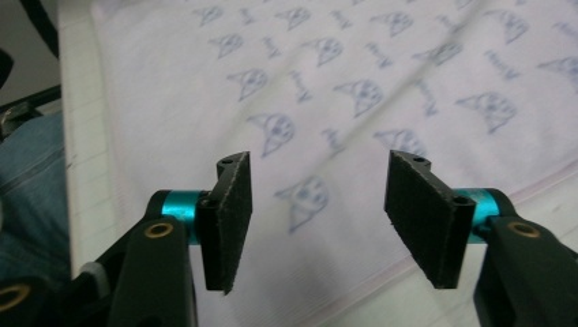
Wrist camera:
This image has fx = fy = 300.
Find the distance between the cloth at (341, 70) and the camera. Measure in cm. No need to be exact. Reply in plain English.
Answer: I'd estimate 21cm.
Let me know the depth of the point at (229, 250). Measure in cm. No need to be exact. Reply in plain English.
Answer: It's about 8cm away.
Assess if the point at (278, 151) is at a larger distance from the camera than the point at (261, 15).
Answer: nope
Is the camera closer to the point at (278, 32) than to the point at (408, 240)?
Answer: nope
